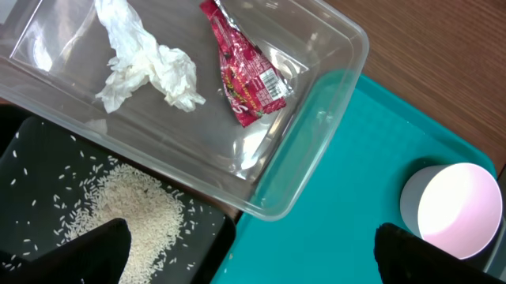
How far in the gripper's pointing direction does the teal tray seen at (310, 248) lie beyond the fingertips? Approximately 17.1 centimeters.
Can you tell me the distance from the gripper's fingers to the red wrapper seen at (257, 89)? About 21.1 centimeters from the red wrapper seen at (257, 89).
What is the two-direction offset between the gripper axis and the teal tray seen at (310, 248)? To line the gripper up with the teal tray seen at (310, 248) in its own frame, it should move 7.5 centimeters right and 20.0 centimeters down.
